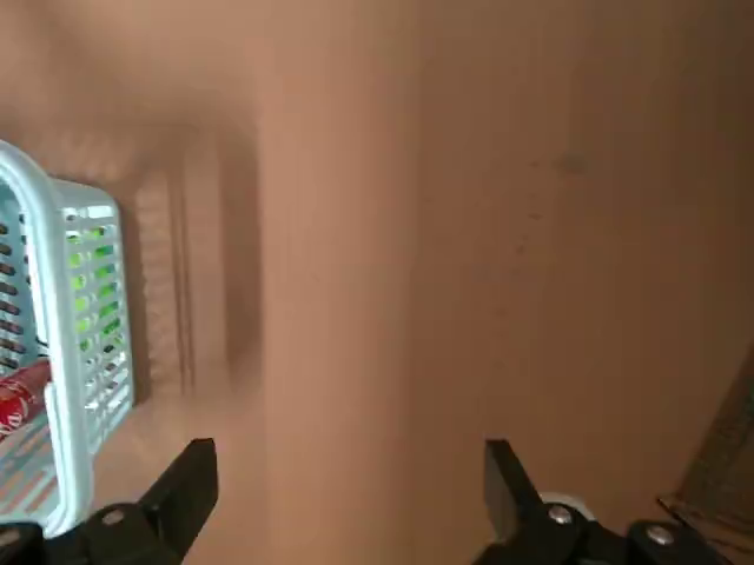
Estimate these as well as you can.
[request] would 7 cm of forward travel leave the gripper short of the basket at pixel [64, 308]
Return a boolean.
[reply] true
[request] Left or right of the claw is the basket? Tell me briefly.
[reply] Left, no doubt.
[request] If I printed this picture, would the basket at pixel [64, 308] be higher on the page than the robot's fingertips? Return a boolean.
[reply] True.
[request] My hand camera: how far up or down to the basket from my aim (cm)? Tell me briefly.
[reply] A correction of 1.7 cm up.
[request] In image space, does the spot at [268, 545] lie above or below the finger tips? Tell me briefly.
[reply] In the photo, the spot at [268, 545] is below the finger tips.
